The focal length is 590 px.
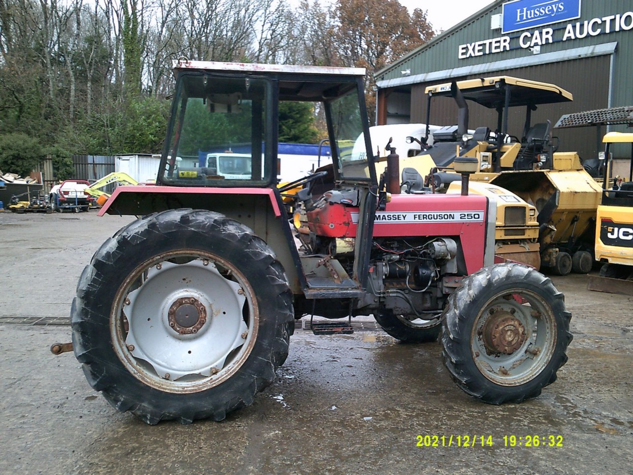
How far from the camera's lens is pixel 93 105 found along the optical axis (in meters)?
32.9

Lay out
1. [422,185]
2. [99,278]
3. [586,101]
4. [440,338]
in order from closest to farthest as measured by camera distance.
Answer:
[99,278], [440,338], [422,185], [586,101]

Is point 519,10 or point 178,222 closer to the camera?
point 178,222

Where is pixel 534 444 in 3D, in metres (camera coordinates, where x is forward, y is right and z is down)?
(3.72, 1.38, 1.31)

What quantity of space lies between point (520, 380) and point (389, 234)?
149 cm

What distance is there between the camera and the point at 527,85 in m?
11.6

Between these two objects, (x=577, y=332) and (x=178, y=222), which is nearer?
(x=178, y=222)

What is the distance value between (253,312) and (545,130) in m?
10.2

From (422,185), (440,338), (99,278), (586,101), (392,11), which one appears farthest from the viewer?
(392,11)

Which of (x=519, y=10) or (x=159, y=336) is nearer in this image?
(x=159, y=336)

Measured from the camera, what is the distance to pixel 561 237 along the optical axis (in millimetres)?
10523

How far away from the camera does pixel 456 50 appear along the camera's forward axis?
67.3 ft

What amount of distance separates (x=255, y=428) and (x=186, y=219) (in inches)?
56.9

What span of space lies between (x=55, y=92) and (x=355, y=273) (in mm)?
32134

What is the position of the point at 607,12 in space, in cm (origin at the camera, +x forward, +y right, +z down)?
(1616, 803, -621)

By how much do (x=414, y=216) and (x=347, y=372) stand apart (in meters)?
1.48

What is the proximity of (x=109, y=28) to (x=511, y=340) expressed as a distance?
34784 mm

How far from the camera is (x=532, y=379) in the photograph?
14.3 feet

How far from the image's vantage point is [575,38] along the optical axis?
16.9 m

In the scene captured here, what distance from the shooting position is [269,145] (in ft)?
13.8

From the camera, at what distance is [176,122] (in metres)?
4.16

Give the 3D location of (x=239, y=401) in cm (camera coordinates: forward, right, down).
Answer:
(387, -51, 108)

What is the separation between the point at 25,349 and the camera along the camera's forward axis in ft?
18.5
